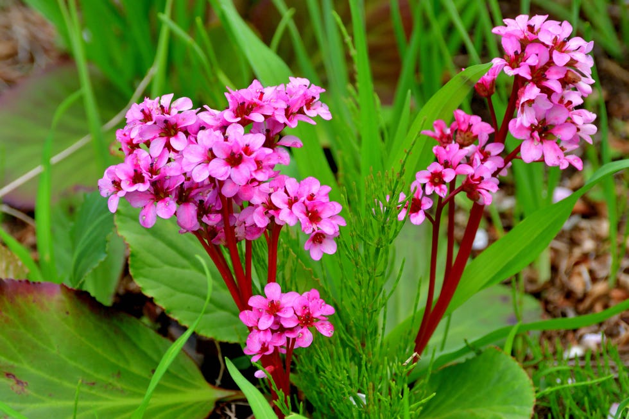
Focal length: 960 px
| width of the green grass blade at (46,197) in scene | 0.8 cm |
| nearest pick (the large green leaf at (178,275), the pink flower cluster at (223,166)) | The pink flower cluster |
